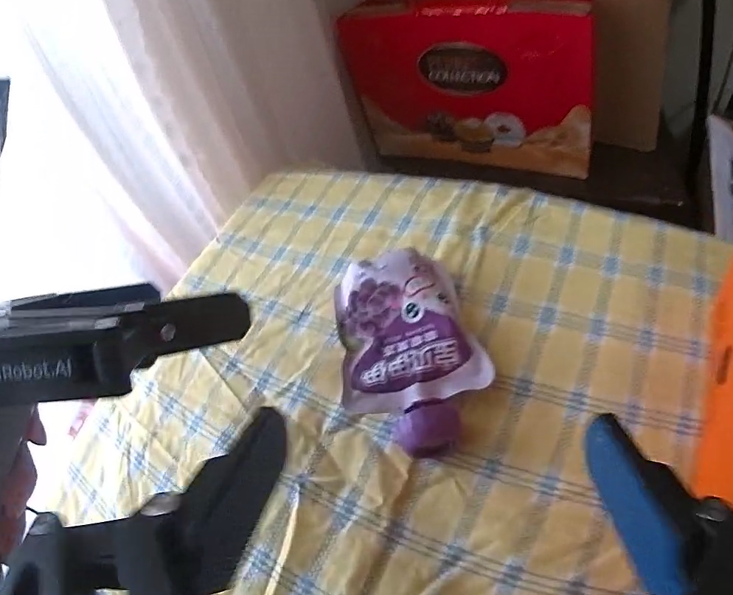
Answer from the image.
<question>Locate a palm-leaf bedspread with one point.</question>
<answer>I can't spot any palm-leaf bedspread.</answer>
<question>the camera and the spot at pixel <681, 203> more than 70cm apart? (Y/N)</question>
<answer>N</answer>
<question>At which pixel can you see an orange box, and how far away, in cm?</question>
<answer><732, 362>, 14.2cm</answer>
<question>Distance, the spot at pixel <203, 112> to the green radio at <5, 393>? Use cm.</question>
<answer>This photo doesn't show any green radio.</answer>
